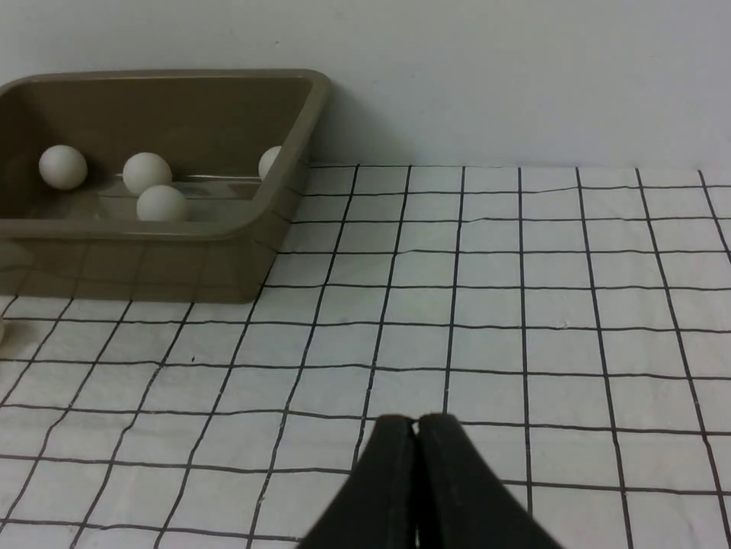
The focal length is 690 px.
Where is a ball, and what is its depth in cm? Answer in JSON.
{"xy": [62, 161], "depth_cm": 61.5}
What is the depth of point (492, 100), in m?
0.570
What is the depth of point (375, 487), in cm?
8.9
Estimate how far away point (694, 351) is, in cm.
42.9
